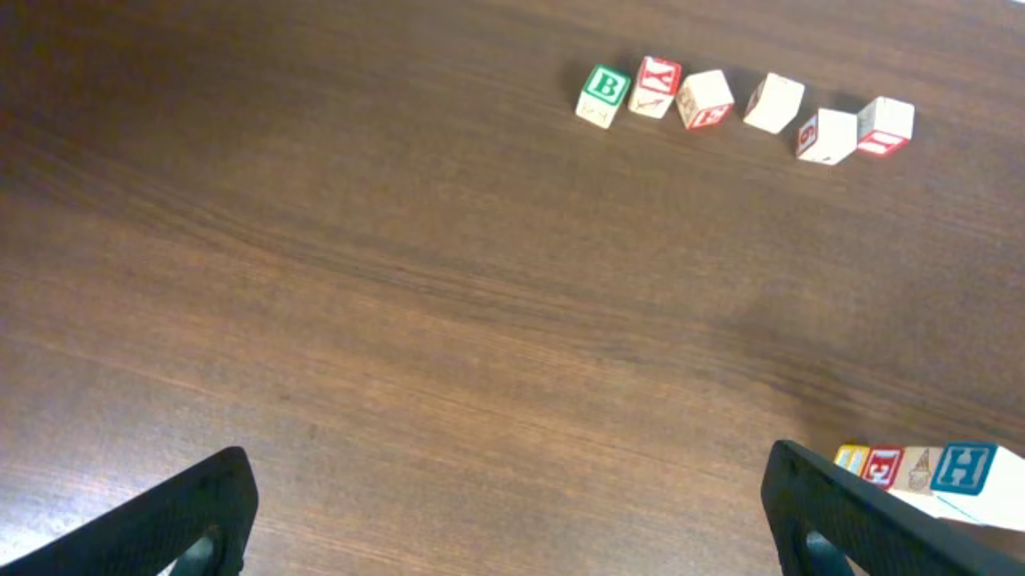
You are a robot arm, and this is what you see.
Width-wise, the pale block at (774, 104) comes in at 3.5 cm.
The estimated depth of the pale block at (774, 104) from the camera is 40.5 cm.
